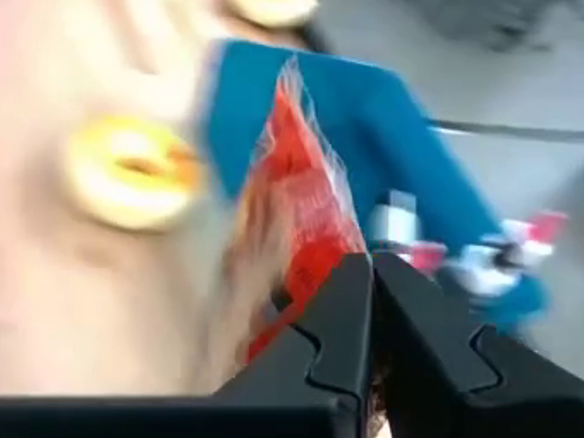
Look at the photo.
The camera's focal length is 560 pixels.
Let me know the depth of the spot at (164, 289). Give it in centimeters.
In this image, the depth of the spot at (164, 289) is roughly 33.7 cm.
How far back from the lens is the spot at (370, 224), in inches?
The distance from the camera to the spot at (370, 224) is 17.7 in.
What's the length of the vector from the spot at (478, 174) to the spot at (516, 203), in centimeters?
The 3D distance between the spot at (478, 174) and the spot at (516, 203) comes to 20.3 cm.
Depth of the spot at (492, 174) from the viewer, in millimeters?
The depth of the spot at (492, 174) is 2406 mm.
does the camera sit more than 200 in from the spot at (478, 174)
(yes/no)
no
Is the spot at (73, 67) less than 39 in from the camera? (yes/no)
yes
